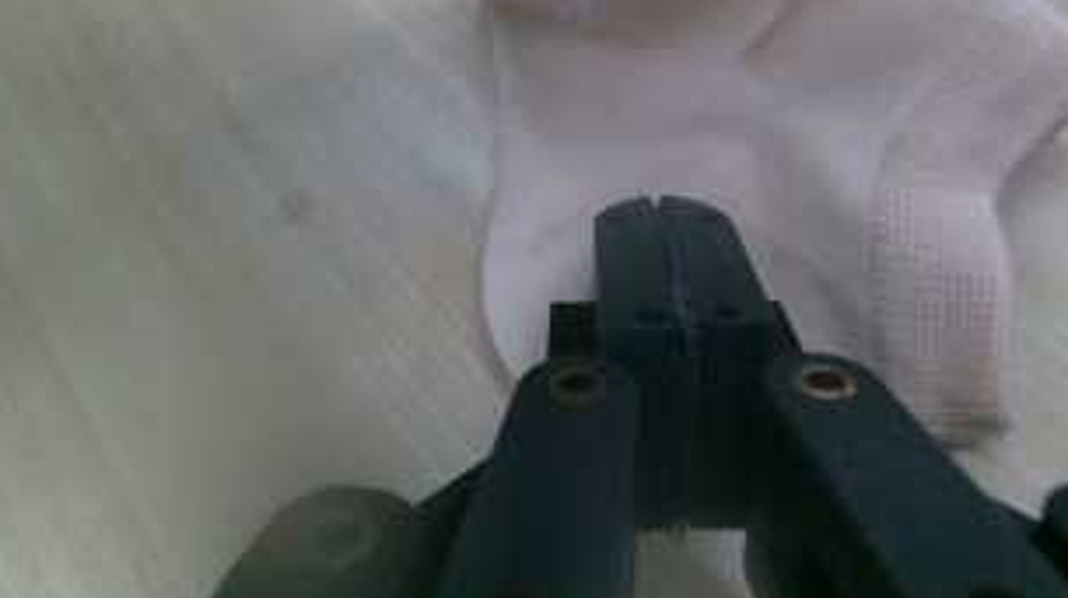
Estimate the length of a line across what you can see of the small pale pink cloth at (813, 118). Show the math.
Actual size ~ 8.4 cm
Opposite edges: (502, 118), (1062, 118)
Apparent size = 1062 - 502 = 560 px
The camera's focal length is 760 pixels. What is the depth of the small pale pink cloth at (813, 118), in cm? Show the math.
Depth = focal length * actual size / apparent size = 760 * 8.4 / 560 = 11.4 cm
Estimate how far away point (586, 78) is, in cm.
12.6
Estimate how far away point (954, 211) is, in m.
0.10
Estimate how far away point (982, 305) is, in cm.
9.3
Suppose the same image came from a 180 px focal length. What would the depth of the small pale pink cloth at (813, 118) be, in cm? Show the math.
Depth = focal length * actual size / apparent size = 180 * 8.4 / 560 = 2.7 cm
